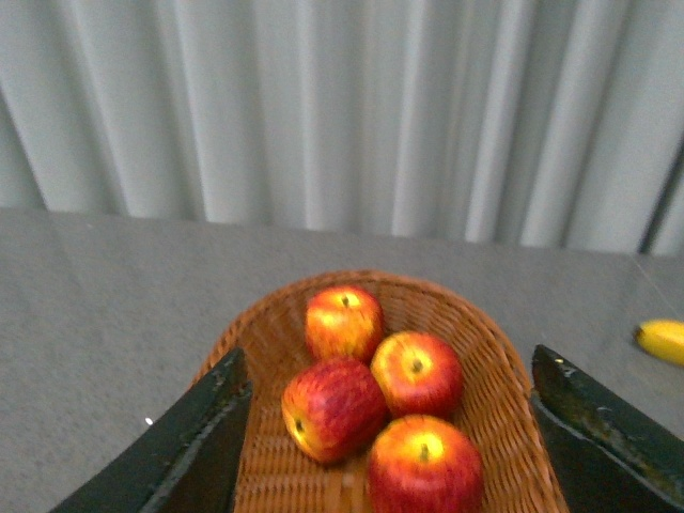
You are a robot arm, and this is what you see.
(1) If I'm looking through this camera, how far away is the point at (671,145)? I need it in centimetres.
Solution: 52.5 cm
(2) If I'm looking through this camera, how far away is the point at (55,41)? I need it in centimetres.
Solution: 62.0 cm
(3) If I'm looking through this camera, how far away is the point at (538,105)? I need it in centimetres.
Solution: 54.7 cm
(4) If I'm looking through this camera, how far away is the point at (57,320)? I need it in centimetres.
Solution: 47.7 cm
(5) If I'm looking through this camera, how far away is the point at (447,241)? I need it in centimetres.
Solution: 64.3 cm
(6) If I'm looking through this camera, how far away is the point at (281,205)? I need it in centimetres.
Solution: 69.8 cm
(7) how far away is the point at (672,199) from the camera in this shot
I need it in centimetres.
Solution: 56.9 cm
